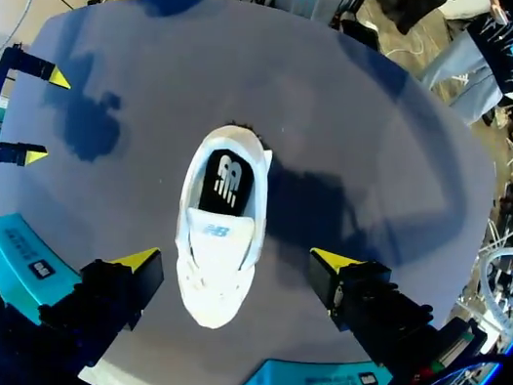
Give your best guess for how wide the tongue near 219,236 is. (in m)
0.058 meters.
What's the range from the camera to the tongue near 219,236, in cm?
19.7 centimeters.
